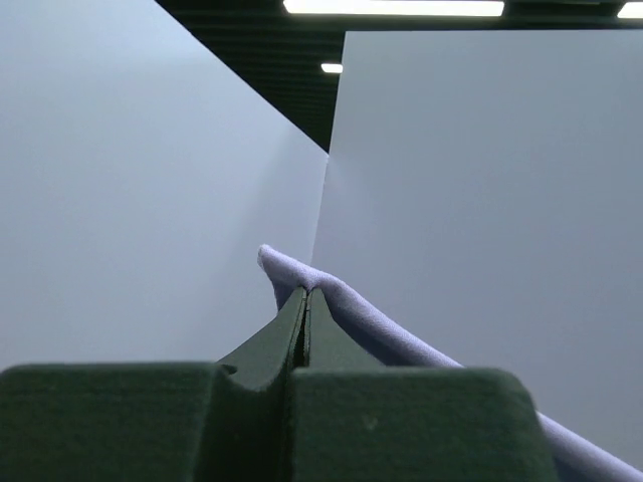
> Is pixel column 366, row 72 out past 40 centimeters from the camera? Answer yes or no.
Yes
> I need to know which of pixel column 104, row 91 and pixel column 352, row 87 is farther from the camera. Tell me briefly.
Pixel column 352, row 87, it's more distant.
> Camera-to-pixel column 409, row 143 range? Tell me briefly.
It's 78.0 centimeters away.
